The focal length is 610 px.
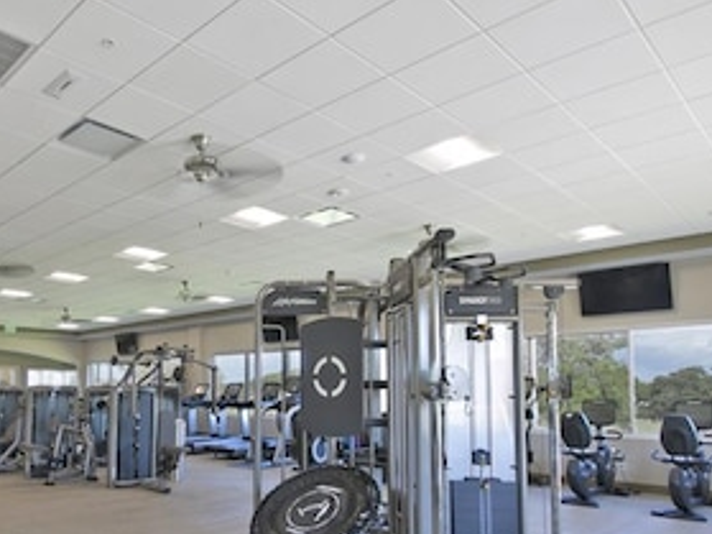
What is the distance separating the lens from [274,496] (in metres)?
3.90

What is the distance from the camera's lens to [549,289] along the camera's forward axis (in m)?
5.14

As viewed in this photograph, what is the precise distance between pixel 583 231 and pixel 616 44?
4183mm

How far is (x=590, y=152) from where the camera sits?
5659 mm

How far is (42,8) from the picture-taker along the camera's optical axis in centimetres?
314

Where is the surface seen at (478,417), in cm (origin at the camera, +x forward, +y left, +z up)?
(495, -88, -120)

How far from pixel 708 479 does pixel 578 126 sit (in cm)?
445

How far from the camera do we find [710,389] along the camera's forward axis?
27.8 ft

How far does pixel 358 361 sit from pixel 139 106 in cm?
232

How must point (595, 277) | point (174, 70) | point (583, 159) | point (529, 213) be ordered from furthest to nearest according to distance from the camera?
point (595, 277) > point (529, 213) > point (583, 159) > point (174, 70)

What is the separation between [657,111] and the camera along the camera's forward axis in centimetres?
502

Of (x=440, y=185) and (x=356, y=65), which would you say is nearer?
(x=356, y=65)

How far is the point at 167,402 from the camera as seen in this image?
7.55 metres

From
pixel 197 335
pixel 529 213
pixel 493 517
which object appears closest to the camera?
pixel 493 517

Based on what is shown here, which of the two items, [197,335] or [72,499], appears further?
[197,335]

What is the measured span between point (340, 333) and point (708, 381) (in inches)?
241

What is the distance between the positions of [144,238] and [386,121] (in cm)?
393

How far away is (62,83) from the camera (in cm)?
383

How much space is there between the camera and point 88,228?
22.6ft

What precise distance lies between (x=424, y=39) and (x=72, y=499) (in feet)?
17.8

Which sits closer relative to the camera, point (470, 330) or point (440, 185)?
point (470, 330)

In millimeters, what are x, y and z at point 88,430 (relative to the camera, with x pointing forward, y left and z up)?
(7137, 3478, -2103)

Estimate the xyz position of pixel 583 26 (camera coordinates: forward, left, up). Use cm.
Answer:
(390, -113, 124)
